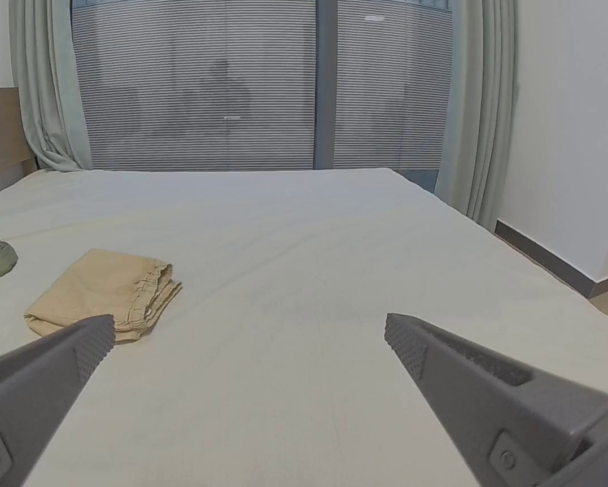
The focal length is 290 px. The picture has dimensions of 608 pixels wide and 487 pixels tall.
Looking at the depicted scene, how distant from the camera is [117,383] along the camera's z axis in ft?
1.22

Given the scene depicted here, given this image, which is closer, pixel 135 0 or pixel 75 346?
pixel 75 346

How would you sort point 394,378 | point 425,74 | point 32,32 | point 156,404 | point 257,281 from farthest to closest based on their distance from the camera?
point 425,74 > point 32,32 > point 257,281 > point 394,378 > point 156,404

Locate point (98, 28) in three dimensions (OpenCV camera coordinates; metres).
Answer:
(-1.048, -1.076, 0.999)

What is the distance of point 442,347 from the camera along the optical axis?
0.264 ft

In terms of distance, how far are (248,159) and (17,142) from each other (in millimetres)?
1247

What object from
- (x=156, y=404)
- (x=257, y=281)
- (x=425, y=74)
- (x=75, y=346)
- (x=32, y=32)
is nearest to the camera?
(x=75, y=346)

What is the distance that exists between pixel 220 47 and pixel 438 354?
5.204 ft

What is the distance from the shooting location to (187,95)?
1.30 metres

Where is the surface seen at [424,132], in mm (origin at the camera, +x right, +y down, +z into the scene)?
(691, -580, 1524)

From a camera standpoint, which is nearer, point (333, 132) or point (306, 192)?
point (306, 192)

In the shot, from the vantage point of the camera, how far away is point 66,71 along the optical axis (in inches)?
37.62

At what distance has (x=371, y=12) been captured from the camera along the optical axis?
1.20 meters

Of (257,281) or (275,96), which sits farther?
(275,96)

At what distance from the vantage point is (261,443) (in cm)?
34.1

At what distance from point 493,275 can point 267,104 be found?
1274 mm

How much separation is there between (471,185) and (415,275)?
3.845 feet

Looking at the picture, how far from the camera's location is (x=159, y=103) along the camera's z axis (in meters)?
1.28

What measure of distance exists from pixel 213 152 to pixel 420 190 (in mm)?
1057

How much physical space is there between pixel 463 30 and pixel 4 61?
2362mm

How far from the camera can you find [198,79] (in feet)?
4.19

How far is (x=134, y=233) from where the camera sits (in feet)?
2.46

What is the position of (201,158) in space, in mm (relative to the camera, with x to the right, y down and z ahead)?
(-552, -451, 1478)
